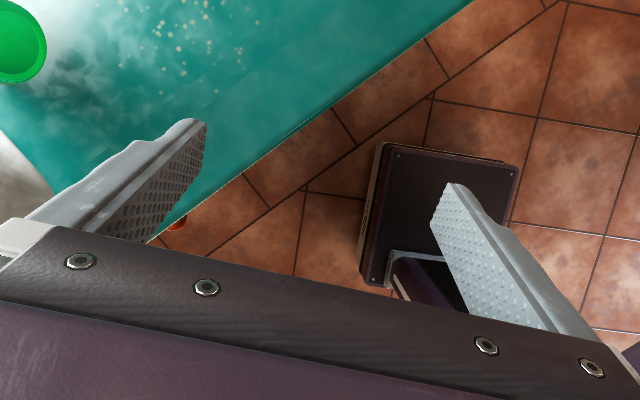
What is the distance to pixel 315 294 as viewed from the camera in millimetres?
73

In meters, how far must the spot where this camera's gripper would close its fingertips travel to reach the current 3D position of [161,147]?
0.074

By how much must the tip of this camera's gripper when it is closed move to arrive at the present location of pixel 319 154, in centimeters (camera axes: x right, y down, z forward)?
(-0.4, -14.5, 119.4)

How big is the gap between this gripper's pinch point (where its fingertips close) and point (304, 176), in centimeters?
121.1

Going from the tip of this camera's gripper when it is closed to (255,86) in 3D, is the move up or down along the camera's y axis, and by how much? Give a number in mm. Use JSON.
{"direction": "up", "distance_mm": 121}

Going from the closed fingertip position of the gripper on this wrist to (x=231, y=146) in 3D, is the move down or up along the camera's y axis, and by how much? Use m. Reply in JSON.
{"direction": "up", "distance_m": 0.053}

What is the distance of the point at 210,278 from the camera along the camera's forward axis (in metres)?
0.070

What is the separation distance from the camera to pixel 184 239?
1.421 meters

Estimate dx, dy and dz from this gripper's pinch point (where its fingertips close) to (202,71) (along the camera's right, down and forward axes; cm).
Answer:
(-13.7, -13.7, 27.6)

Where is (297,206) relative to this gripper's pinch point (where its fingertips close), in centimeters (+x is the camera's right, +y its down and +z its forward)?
(-8.1, 3.4, 123.0)

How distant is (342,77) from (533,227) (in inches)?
50.64

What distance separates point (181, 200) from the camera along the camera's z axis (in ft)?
1.618

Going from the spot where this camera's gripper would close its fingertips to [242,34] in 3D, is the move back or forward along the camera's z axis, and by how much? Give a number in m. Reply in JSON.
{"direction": "forward", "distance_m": 0.270}

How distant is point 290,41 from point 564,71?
1.272 metres

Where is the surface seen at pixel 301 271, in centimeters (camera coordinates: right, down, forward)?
(-6.8, 26.2, 147.0)

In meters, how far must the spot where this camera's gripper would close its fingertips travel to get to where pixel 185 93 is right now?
0.341

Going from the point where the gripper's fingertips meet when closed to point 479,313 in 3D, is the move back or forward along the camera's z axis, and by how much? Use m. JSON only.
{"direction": "back", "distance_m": 0.052}

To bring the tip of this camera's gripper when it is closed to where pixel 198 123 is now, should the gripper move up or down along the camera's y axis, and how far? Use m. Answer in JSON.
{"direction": "up", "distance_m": 0.022}

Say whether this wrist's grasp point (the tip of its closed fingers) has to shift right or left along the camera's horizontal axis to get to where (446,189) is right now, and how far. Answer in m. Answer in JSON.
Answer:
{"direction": "right", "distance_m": 0.056}

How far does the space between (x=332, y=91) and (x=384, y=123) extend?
0.926 metres
